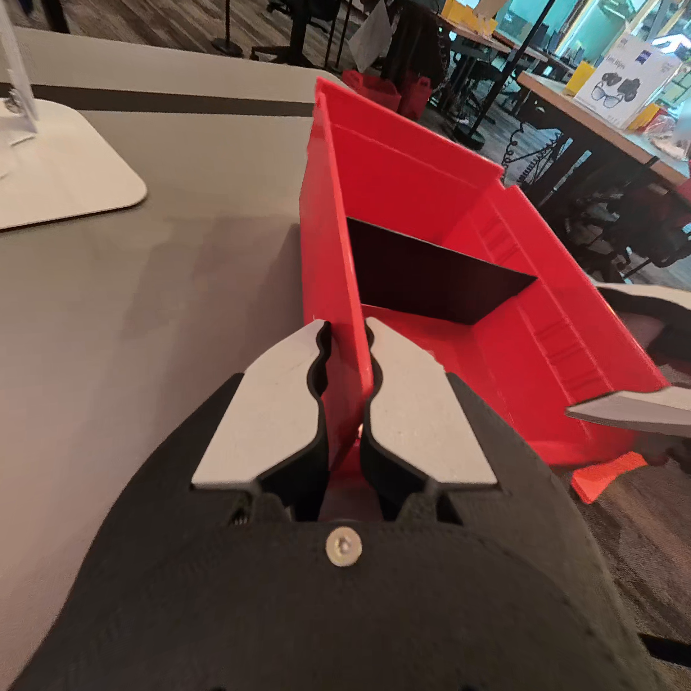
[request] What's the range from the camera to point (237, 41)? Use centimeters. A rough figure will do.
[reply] Roughly 258cm.
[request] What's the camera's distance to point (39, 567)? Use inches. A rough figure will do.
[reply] About 5in from the camera.
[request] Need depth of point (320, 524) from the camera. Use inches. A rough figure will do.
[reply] I'd estimate 2in.
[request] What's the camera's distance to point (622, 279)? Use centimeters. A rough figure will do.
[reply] It's roughly 207cm from the lens.
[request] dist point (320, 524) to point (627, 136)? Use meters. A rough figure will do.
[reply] 1.77m or so.
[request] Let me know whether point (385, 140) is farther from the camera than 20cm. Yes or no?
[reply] yes
